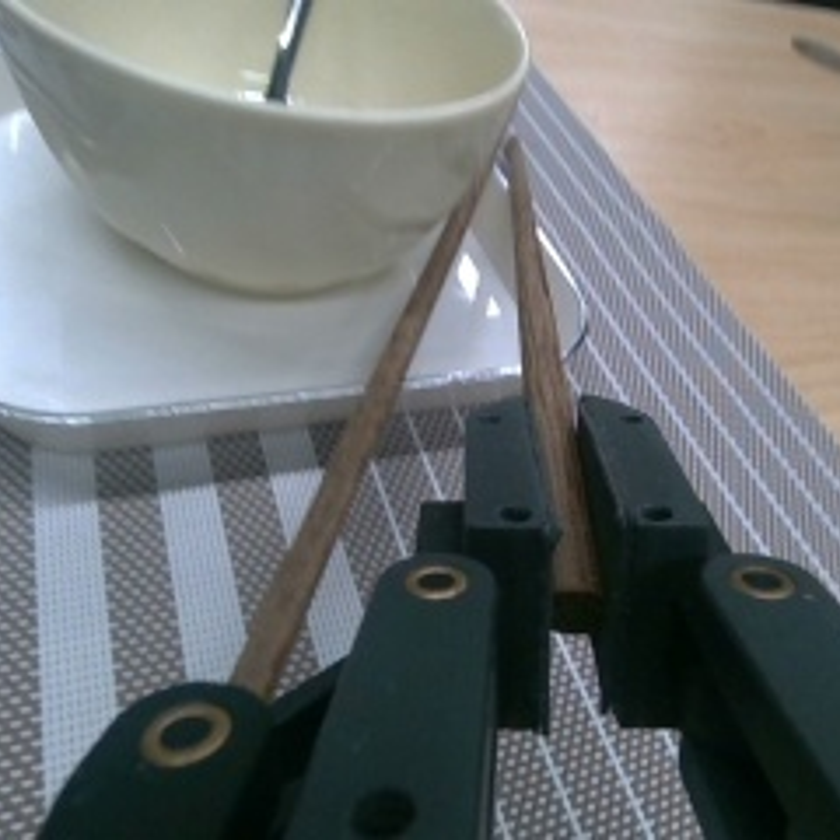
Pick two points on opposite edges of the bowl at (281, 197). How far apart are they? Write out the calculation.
Actual span ~ 9.7 cm
Opposite edges: (50, 147), (495, 147)
Apparent span = 495 - 50 = 445 px
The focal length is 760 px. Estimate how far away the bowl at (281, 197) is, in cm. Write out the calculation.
Depth = focal length * actual span / apparent span = 760 * 9.7 / 445 = 16.6 cm
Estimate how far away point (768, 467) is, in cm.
21.0
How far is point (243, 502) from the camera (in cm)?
16.0
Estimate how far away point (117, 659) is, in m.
0.132
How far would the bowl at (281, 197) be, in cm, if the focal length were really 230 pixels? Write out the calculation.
Depth = focal length * actual span / apparent span = 230 * 9.7 / 445 = 5.0 cm
